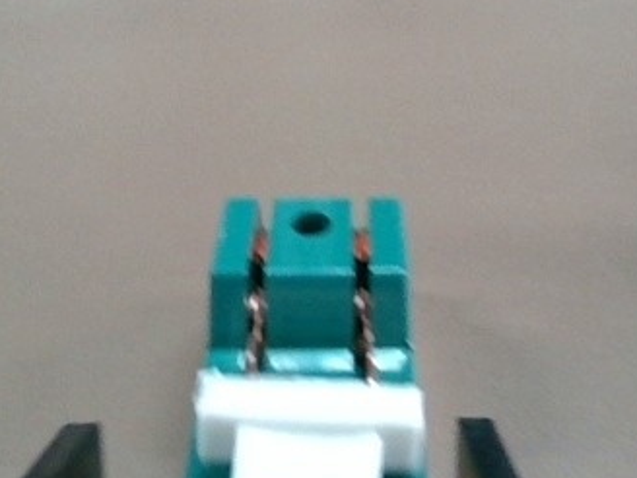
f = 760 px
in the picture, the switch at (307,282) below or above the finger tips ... above
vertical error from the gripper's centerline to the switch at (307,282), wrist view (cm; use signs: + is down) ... -4
